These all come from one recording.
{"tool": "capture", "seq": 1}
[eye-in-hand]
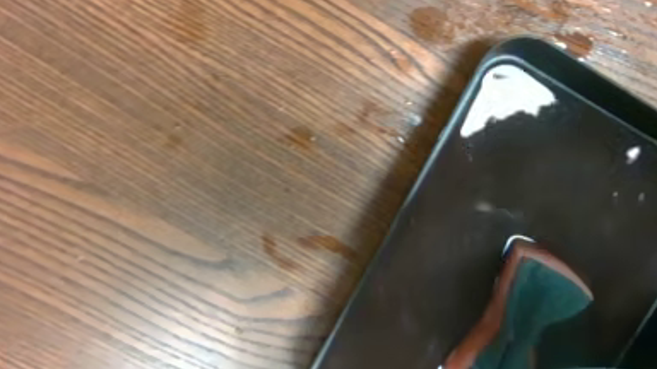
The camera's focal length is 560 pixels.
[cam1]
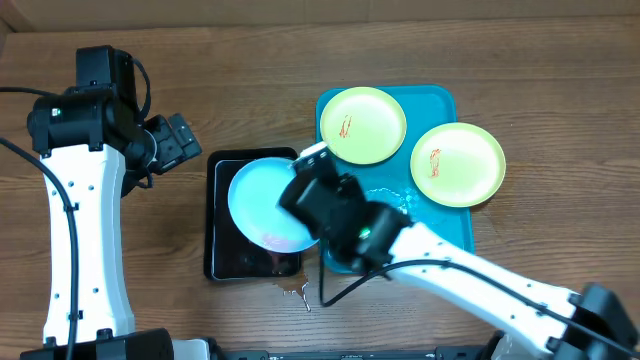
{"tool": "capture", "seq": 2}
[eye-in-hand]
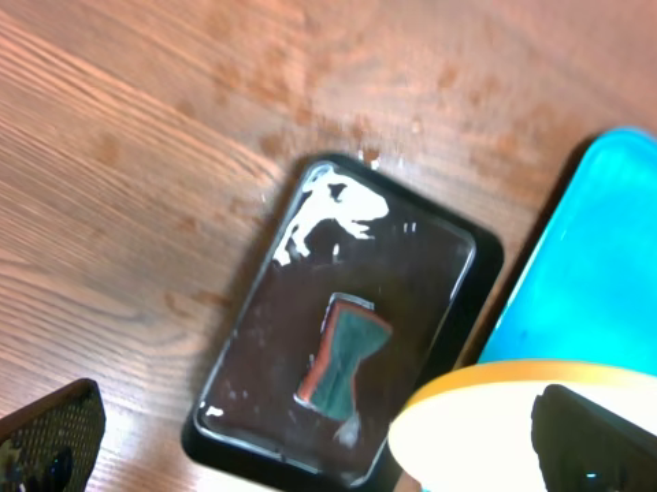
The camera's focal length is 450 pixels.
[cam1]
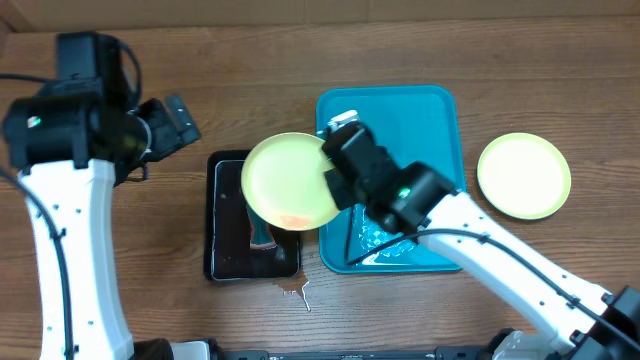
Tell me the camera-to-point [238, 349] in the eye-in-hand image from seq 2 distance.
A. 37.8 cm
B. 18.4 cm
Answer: A. 37.8 cm
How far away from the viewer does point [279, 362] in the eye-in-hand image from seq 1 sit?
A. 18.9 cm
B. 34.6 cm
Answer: B. 34.6 cm
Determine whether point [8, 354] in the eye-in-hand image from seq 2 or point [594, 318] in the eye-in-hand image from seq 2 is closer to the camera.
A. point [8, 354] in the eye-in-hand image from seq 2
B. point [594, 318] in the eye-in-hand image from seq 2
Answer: A. point [8, 354] in the eye-in-hand image from seq 2
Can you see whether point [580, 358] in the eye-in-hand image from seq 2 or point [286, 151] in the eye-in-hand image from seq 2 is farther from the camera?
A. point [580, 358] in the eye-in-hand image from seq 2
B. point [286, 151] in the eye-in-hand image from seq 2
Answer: A. point [580, 358] in the eye-in-hand image from seq 2
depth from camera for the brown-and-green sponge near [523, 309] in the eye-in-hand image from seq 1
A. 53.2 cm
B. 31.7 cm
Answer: B. 31.7 cm
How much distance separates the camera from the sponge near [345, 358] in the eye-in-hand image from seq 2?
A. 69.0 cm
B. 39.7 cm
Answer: B. 39.7 cm
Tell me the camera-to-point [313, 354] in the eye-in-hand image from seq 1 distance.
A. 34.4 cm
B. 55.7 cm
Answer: A. 34.4 cm
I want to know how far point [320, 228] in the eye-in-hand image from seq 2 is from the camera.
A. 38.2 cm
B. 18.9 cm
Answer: A. 38.2 cm
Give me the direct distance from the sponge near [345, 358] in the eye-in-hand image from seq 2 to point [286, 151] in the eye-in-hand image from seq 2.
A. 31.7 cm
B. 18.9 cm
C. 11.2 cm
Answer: B. 18.9 cm
